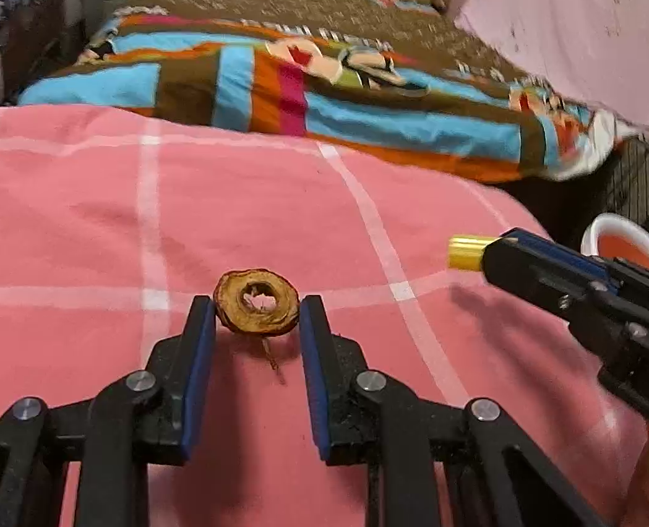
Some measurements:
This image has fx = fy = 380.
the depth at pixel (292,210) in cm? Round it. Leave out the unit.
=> 18
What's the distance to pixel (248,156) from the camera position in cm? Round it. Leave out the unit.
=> 19
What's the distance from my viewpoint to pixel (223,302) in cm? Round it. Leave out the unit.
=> 12
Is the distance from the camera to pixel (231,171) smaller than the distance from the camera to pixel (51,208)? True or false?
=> false
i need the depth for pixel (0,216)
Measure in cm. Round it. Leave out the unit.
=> 12
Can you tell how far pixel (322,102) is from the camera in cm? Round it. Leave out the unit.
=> 47
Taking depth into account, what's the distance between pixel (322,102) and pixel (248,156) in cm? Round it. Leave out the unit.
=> 31
